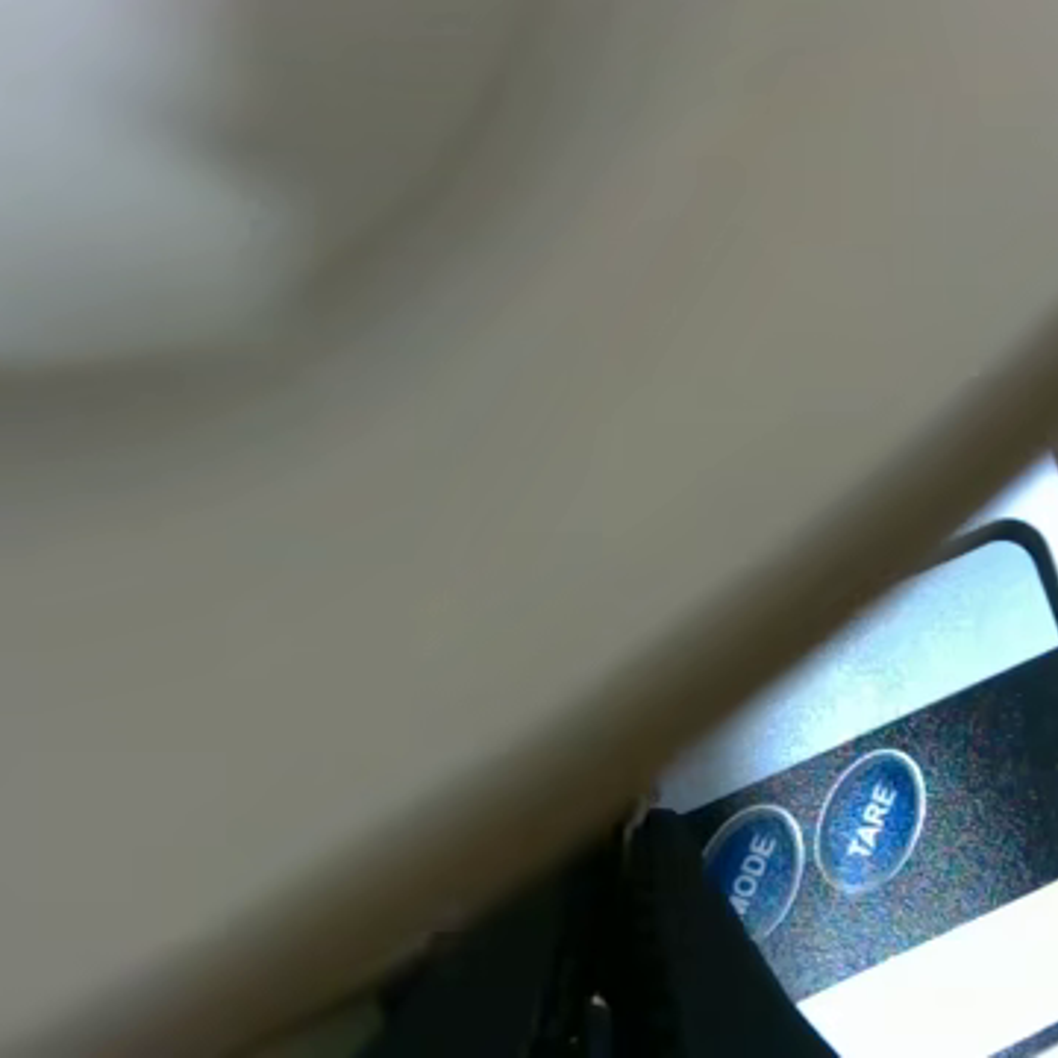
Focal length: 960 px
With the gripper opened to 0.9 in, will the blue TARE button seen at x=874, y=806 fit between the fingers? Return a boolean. True
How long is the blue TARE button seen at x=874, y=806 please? Probably 0.6 in.
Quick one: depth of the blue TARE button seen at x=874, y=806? 3.9 in, roughly.
